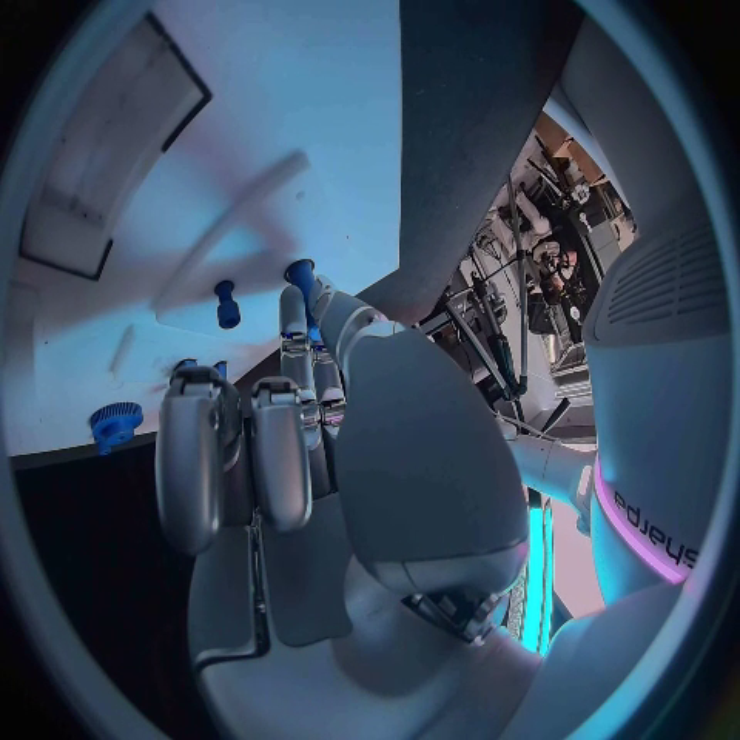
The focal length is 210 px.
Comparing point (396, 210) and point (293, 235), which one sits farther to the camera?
point (396, 210)

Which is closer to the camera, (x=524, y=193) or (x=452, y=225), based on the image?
(x=452, y=225)

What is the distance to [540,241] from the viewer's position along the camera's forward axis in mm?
1849

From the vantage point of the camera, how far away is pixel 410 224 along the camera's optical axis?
0.167 metres

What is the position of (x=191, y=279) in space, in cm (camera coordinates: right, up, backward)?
(-9.1, 3.8, -8.3)

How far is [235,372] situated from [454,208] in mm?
278

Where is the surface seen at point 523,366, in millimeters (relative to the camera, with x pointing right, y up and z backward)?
(519, 9, -562)

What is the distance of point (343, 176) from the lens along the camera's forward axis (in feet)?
0.299

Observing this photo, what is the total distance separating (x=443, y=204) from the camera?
0.522ft

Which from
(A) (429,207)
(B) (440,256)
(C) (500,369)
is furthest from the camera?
(C) (500,369)

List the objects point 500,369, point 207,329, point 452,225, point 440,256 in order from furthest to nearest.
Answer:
point 500,369 → point 440,256 → point 452,225 → point 207,329

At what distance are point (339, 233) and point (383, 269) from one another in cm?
9.4

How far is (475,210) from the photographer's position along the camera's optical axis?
18.7 cm

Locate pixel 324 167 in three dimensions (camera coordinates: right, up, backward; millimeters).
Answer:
(-19, 78, -81)

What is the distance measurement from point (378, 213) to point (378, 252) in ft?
0.152

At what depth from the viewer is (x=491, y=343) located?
2.171ft

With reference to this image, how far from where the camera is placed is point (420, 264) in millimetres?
257

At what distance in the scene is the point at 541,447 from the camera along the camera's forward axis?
0.327 meters

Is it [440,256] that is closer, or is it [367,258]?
[367,258]

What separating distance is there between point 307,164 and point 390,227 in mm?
93

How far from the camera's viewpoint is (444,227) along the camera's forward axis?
0.197 m

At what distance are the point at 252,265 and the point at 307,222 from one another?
3.8 centimetres

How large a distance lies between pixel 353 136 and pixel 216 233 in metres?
0.074
